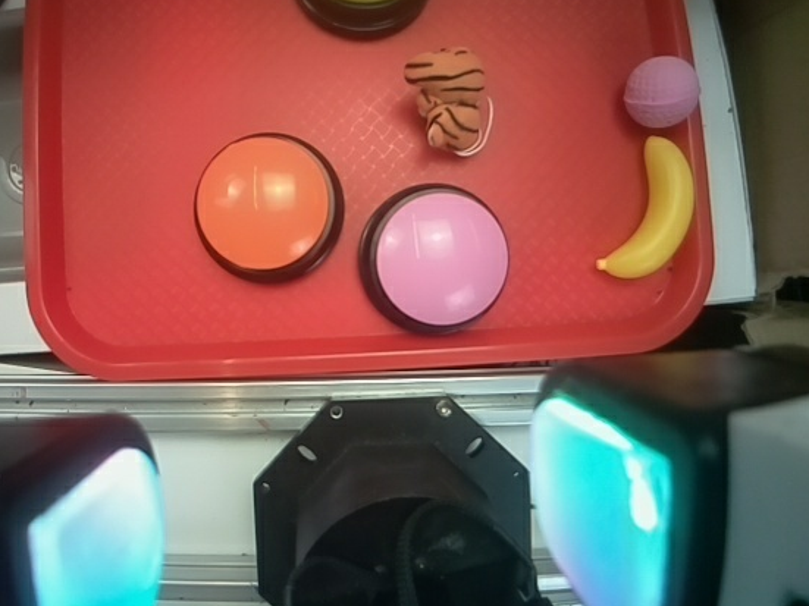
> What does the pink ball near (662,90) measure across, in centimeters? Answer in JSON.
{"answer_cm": 4.0}
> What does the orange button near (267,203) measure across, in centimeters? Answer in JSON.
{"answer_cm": 8.0}
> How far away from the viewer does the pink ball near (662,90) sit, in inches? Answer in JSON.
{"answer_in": 10.2}
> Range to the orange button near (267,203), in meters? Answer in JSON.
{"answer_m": 0.260}
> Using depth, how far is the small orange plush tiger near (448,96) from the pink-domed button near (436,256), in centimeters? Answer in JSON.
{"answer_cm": 8.6}
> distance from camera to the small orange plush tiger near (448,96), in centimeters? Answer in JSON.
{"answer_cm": 25.6}
